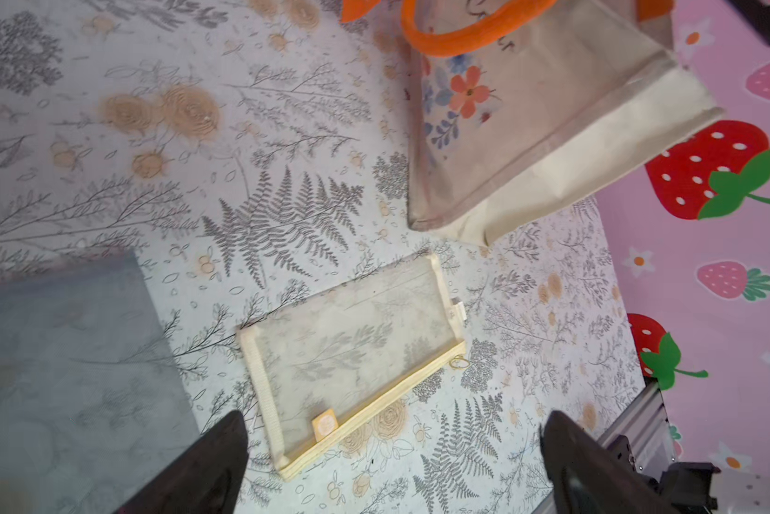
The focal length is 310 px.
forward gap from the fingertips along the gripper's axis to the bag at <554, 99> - 19.3 cm.
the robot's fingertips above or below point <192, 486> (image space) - Above.
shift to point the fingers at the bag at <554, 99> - 11.6 cm to the right, 7.3 cm up.
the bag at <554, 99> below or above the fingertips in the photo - Above.
